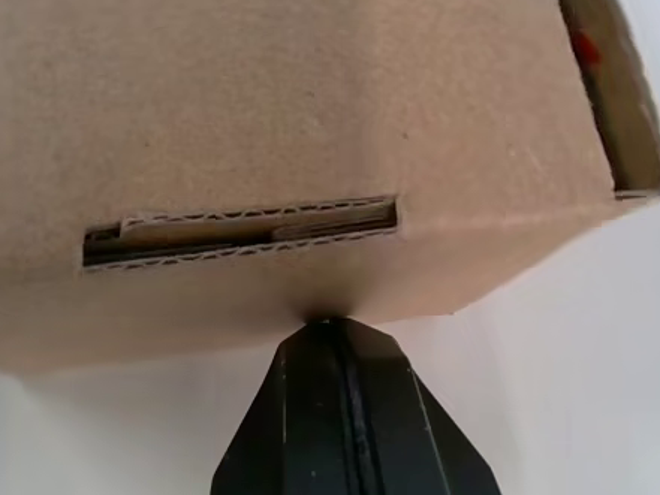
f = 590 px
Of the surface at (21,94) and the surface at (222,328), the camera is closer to the surface at (21,94).
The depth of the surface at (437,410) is 6.7 centimeters.
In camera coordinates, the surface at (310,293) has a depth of 8.2 centimeters.
